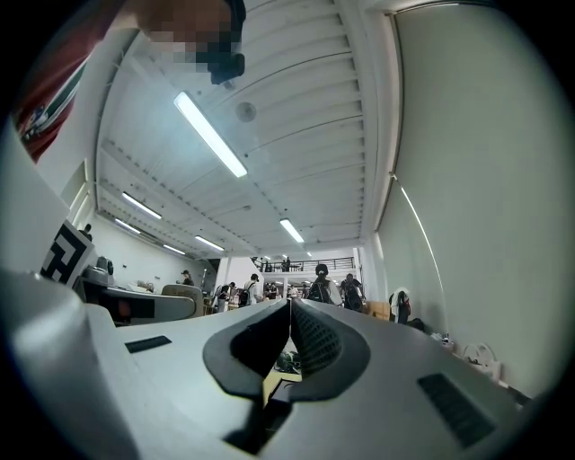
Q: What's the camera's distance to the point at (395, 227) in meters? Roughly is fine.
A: 2.0
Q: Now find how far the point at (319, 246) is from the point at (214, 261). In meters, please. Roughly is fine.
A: 5.3
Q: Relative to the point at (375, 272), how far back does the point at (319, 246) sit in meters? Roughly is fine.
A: 2.1
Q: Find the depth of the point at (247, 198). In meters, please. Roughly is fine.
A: 2.9
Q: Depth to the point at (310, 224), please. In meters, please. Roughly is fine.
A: 3.8
